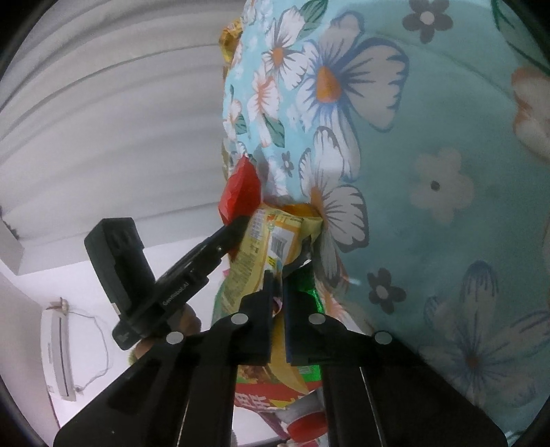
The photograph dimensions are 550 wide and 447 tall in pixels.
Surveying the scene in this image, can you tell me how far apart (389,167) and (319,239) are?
0.070 meters

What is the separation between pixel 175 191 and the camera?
1.095 meters

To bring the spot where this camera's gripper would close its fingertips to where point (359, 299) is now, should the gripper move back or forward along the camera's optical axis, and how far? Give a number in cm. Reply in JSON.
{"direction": "back", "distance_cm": 3.0}

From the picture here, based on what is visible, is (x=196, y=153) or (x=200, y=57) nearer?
(x=200, y=57)

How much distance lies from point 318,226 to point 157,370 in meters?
0.107

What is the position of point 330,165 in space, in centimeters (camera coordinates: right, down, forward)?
(2.5, -3.0, 10.0)

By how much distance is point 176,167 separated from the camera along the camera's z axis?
0.997 metres

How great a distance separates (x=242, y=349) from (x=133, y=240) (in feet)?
0.588

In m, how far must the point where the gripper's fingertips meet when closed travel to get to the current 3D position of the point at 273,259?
0.017

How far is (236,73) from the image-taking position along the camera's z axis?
202 mm

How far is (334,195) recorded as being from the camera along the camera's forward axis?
0.103 m

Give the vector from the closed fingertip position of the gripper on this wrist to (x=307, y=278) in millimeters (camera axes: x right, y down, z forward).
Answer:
(16, -3, 4)

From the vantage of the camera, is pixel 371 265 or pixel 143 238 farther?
pixel 143 238

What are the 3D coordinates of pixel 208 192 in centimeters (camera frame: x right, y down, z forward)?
(-42.6, -20.3, 118.7)

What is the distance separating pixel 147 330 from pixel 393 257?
176mm

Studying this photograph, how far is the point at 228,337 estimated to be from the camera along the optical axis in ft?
0.230

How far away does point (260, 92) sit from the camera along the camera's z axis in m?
0.159

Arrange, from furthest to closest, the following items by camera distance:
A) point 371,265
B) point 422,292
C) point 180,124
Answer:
1. point 180,124
2. point 371,265
3. point 422,292

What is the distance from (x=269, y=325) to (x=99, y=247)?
0.497 ft

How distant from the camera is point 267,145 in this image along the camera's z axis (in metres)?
0.175

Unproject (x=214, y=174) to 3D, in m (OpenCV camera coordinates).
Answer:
(-0.370, -0.291, 1.123)

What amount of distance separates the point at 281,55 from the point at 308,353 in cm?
17.0

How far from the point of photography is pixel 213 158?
1.046m

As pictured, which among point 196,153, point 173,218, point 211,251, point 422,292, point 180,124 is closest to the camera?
point 422,292

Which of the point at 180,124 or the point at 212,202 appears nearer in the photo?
the point at 180,124

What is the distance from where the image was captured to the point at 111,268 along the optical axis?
0.129 metres

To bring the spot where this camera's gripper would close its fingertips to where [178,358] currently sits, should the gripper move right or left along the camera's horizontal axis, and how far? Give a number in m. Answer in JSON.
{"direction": "left", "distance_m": 0.037}
